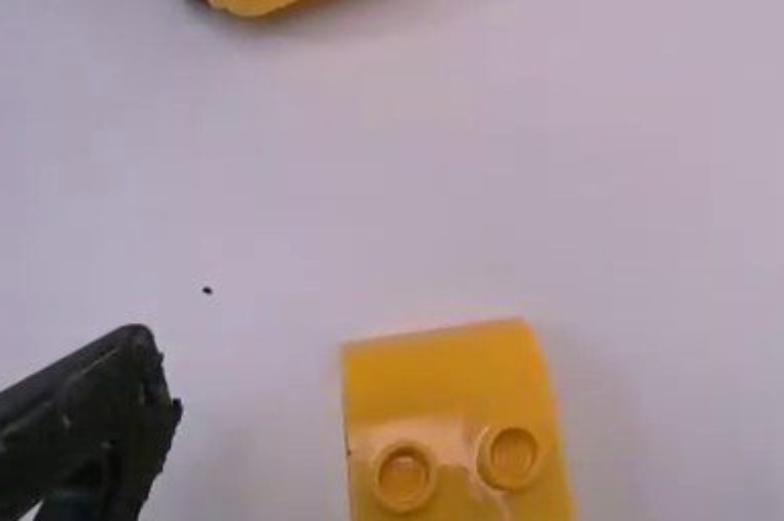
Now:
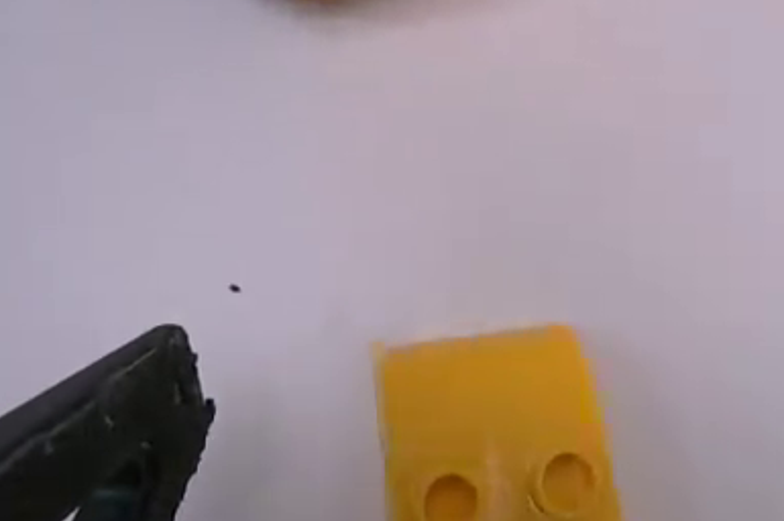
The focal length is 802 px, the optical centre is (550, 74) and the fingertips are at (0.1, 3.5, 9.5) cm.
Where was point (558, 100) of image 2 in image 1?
[499, 110]
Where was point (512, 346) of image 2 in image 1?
[465, 336]
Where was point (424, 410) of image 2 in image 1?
[380, 393]
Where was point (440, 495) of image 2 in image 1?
[394, 467]
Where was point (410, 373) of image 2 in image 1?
[368, 363]
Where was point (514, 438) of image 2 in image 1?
[464, 416]
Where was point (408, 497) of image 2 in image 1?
[366, 476]
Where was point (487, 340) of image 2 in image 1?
[443, 332]
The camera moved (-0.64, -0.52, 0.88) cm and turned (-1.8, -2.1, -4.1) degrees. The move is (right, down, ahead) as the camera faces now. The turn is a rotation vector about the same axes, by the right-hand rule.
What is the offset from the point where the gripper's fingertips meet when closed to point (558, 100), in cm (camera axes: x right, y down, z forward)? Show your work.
In image 1: (499, 110)
Lens distortion: small
Without the rotation = (499, 110) rotated by (1.8, 2.1, 4.1) degrees = (527, 82)
Disparity in x = 527 − 558 = -31 px
Pixels from centre = 527 − 550 = -23 px
Depth = (focal length × move right − pixels from centre × move ahead) ÷ disparity = (802 × (-0.64) − (-23) × 0.88) ÷ (-31) = (-513.28 − (-20.24)) ÷ (-31) = -493.04 ÷ (-31) = 15.9 cm
Right of the camera = (x − centre x) × depth ÷ focal length = (558 − 550) × 15.9 ÷ 802 = 0.2 cm
Down from the camera = (y − centre y) × depth ÷ focal length = (100 − 74) × 15.9 ÷ 802 = 0.5 cm
From the fingertips = (right, down, depth) − fingertips = (0.2, 0.5, 15.9) − (0.1, 3.5, 9.5) = (0.1, -3.0, 6.4) cm
Would closing now pinch that exact spot? no
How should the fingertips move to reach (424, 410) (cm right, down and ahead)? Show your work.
In image 1: (380, 393)
Lens distortion: small
Without the rotation = (380, 393) rotated by (1.8, 2.1, 4.1) degrees = (391, 350)
Disparity in y = 350 − 410 = -60 px
Pixels from centre = 350 − 74 = 276 px
Depth = (focal length × move down − pixels from centre × move ahead) ÷ disparity = (802 × (-0.52) − 276 × 0.88) ÷ (-60) = (-417.04 − 242.88) ÷ (-60) = -659.92 ÷ (-60) = 11.0 cm
Right of the camera = (x − centre x) × depth ÷ focal length = (424 − 550) × 11.0 ÷ 802 = -1.7 cm
Down from the camera = (y − centre y) × depth ÷ focal length = (410 − 74) × 11.0 ÷ 802 = 4.6 cm
From the fingertips = (right, down, depth) − fingertips = (-1.7, 4.6, 11.0) − (0.1, 3.5, 9.5) = (-1.8, 1.1, 1.5) cm
Would closing now pinch that exact spot? maybe
